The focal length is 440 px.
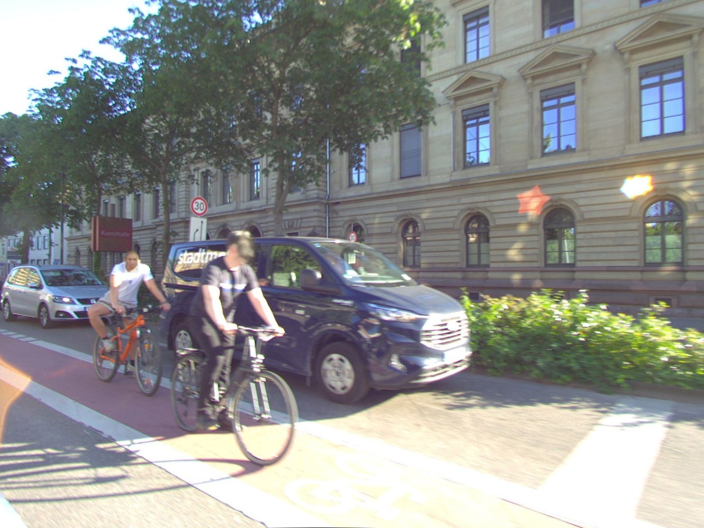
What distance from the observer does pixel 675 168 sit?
1637 cm

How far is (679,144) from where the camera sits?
53.5ft

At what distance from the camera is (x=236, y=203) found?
30.0 meters

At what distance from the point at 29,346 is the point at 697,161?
20.6 metres

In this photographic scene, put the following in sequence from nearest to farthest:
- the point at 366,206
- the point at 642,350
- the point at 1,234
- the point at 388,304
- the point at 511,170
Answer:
the point at 388,304 < the point at 642,350 < the point at 511,170 < the point at 366,206 < the point at 1,234

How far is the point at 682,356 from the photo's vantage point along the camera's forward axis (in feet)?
19.1

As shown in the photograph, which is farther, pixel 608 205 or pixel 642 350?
pixel 608 205

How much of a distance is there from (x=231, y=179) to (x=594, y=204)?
21590 mm

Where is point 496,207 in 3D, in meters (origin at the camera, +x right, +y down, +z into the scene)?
(6.42, -2.48, 20.05)

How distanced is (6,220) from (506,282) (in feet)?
89.9

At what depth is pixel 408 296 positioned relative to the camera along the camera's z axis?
4940 mm

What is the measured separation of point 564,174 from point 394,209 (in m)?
8.01

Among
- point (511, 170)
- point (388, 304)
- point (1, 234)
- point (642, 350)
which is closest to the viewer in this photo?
point (388, 304)

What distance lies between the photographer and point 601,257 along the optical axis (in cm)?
1760

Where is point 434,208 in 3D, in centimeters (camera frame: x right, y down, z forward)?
(401, -263, 2186)

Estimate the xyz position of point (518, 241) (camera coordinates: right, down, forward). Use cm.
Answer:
(716, -96, 1948)

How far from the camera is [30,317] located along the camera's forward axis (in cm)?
1151

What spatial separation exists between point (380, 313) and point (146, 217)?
1559 inches

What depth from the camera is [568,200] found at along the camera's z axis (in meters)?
18.3

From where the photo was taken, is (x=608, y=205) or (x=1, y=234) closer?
(x=608, y=205)

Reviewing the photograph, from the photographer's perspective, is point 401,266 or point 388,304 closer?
point 388,304

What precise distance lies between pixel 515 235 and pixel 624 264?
409cm

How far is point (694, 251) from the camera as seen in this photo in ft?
52.5
